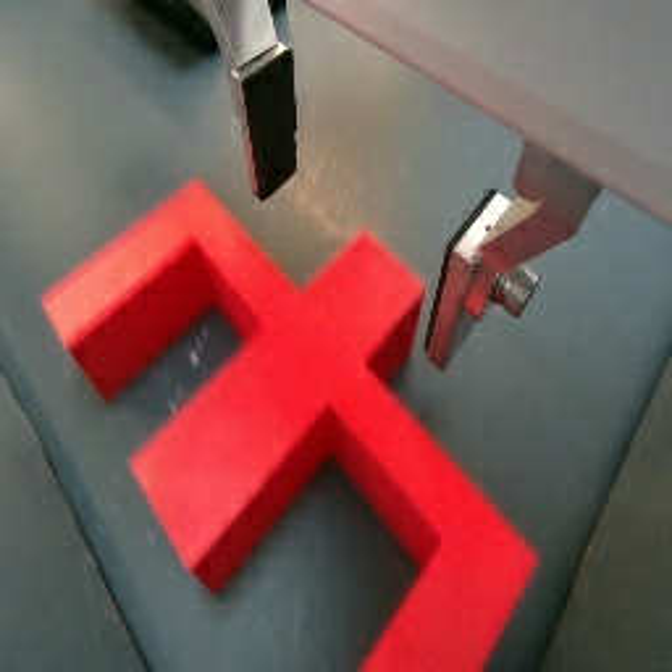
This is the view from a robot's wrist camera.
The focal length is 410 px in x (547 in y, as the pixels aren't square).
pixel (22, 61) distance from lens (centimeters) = 26.5
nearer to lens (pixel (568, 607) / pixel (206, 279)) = pixel (568, 607)
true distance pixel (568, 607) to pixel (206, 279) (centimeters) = 15.3
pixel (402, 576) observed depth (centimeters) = 13.1
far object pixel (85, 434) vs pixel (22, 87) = pixel (22, 87)
